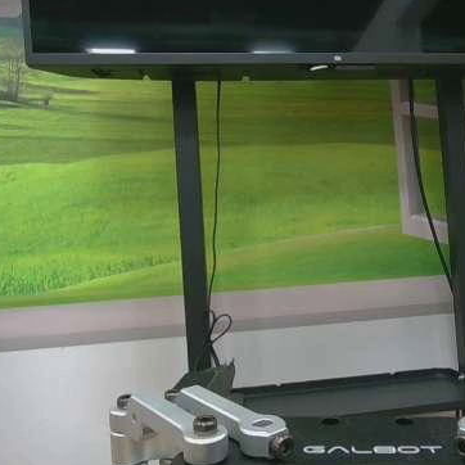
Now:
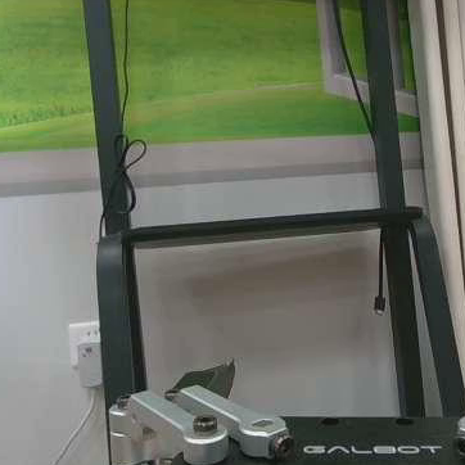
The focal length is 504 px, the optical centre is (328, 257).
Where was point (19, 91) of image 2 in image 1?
[114, 243]
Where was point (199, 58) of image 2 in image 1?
[281, 205]
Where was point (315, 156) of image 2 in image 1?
[391, 298]
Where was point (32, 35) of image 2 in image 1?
[127, 189]
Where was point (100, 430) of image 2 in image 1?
out of view
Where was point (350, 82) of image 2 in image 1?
[427, 223]
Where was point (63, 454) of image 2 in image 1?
out of view
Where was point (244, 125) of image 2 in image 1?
[322, 269]
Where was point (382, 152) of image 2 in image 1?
[461, 306]
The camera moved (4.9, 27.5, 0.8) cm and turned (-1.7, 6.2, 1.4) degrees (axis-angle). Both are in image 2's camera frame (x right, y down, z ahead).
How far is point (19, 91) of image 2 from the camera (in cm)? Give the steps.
Match in image 1: (114, 243)
Lens distortion: small
With the camera's turn undone = (114, 243) rotated by (1.7, -6.2, -1.4) degrees = (45, 233)
Disparity in y = 233 - 91 = 142 px
Pixels from centre = 233 - 257 = -24 px
Depth = (focal length × move down - pixels from centre × move ahead) / disparity = (504 × 27.5 - (-24) × 0.8) / 142 = (13860 - (-19.2)) / 142 = 13879.2 / 142 = 97.7 cm
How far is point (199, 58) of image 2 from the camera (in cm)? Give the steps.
Match in image 1: (281, 205)
Lens distortion: small
With the camera's turn undone = (281, 205) rotated by (1.7, -6.2, -1.4) degrees = (223, 191)
Disparity in y = 191 - 58 = 133 px
Pixels from centre = 191 - 257 = -66 px
Depth = (focal length × move down - pixels from centre × move ahead) / disparity = (504 × 27.5 - (-66) × 0.8) / 133 = (13860 - (-52.8)) / 133 = 13912.8 / 133 = 104.6 cm
